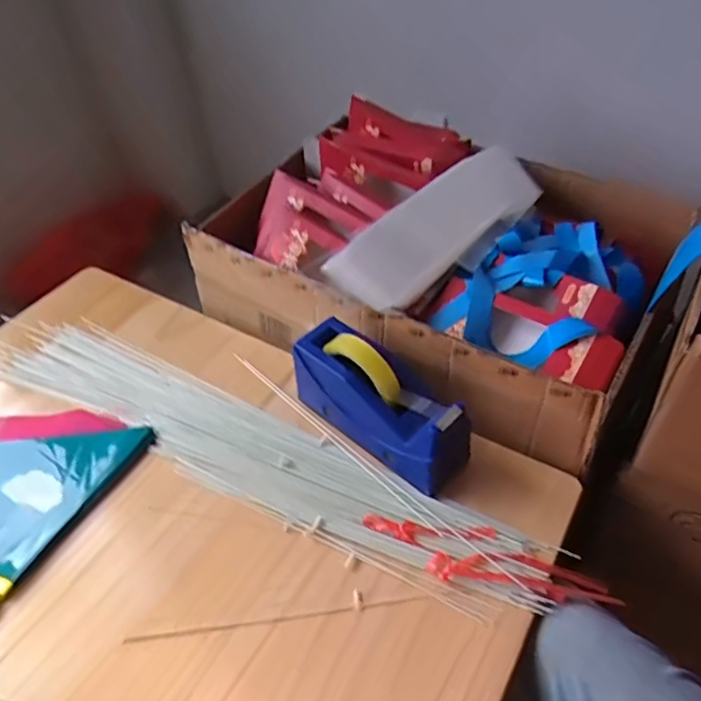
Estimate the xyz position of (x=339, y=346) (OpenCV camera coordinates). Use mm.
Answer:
(-12, -4, 609)

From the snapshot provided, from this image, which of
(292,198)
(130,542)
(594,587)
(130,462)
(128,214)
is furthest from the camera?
(128,214)

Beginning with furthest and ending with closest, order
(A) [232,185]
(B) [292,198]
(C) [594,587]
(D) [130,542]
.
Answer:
(A) [232,185] → (B) [292,198] → (D) [130,542] → (C) [594,587]

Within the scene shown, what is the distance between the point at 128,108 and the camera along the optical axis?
1.66 meters

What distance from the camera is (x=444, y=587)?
53.8 centimetres

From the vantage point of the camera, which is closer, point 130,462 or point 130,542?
point 130,542

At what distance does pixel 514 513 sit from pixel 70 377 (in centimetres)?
56.4

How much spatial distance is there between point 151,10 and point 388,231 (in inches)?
62.08

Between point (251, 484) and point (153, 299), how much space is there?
0.35 m

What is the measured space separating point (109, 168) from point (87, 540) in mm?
1361

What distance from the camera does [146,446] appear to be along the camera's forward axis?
66.8 cm

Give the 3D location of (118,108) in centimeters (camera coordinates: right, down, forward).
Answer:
(-64.3, -67.3, 163.7)

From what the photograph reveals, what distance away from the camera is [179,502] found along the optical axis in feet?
2.04

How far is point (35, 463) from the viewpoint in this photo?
25.96 inches

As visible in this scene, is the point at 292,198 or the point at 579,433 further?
the point at 292,198

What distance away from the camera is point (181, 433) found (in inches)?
26.83

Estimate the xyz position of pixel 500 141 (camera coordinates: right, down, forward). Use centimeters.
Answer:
(22.6, -31.5, 87.2)

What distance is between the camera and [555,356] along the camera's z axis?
62.0 centimetres

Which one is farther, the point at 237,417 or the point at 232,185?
the point at 232,185

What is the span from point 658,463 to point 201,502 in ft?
1.54

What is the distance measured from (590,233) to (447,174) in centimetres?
20.9

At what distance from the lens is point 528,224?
31.71 inches

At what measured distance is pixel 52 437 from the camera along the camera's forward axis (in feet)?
2.24
